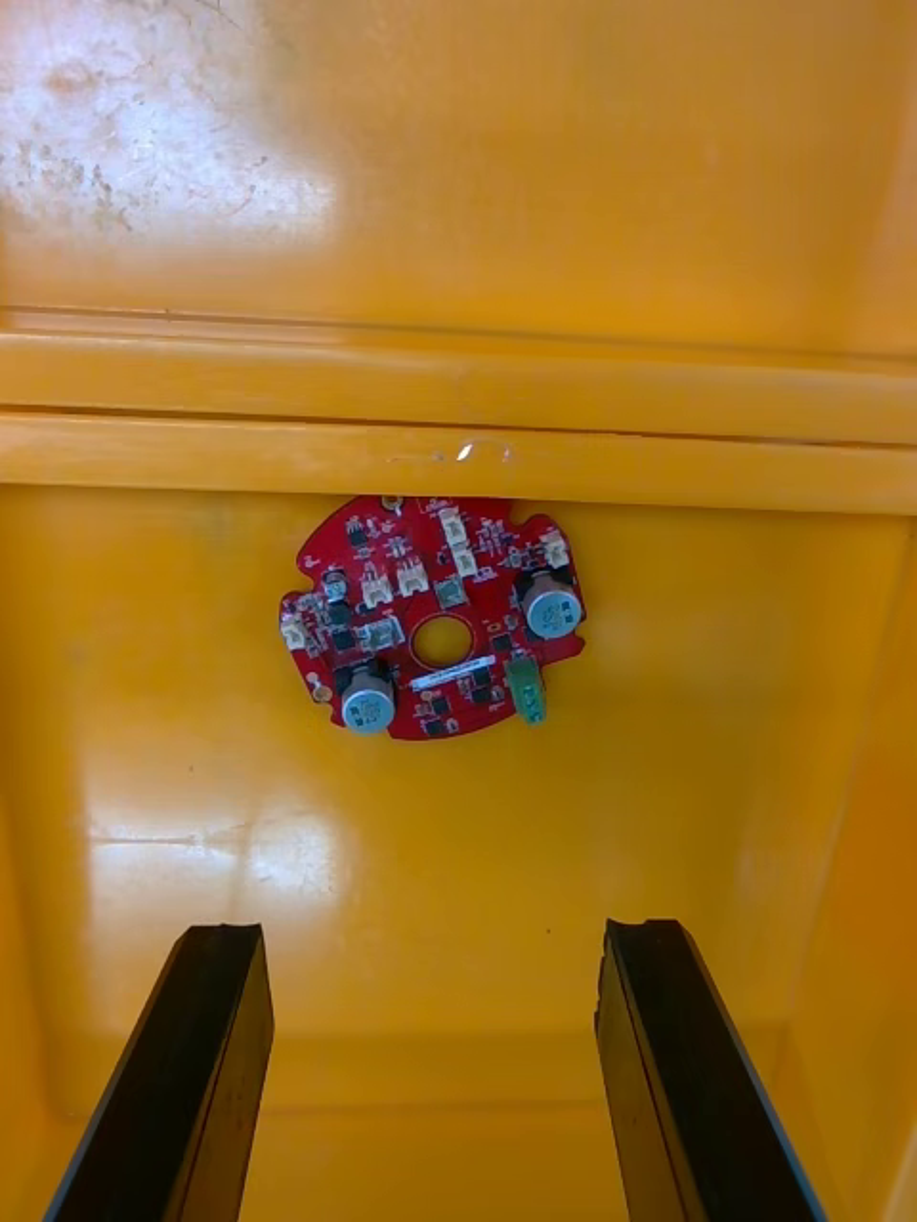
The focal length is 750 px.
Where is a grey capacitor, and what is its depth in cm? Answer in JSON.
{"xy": [549, 608], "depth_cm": 21.9}
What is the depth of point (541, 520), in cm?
22.4
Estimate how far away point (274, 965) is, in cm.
28.6
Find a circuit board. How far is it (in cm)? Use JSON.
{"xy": [373, 579], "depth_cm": 22.4}
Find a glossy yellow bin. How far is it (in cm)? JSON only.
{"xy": [692, 294], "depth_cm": 21.6}
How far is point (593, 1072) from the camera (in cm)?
31.4
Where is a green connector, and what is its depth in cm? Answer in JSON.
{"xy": [524, 680], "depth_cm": 23.8}
